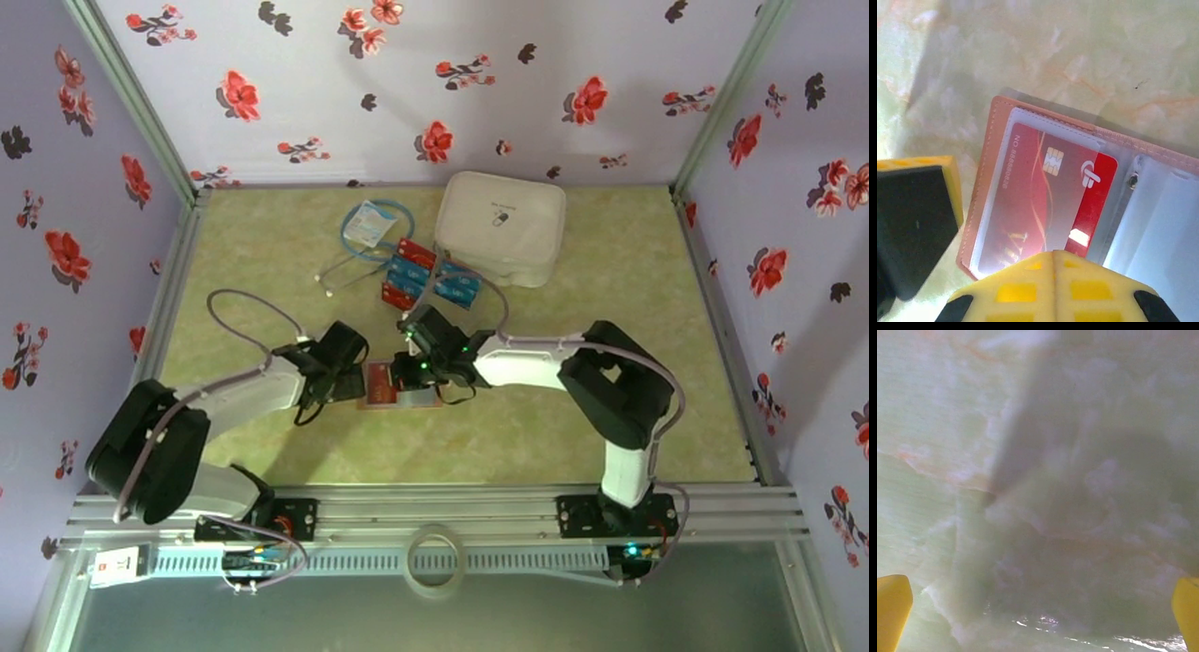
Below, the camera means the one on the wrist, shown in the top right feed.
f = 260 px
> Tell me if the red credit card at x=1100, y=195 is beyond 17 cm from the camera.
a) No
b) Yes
a) No
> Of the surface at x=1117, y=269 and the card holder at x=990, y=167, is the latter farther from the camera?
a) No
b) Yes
b) Yes
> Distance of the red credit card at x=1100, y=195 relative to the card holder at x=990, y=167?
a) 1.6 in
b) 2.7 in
b) 2.7 in
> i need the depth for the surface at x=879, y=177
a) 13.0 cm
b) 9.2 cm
b) 9.2 cm
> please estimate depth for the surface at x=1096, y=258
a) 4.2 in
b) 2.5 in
a) 4.2 in
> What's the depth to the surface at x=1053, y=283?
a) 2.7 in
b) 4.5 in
a) 2.7 in
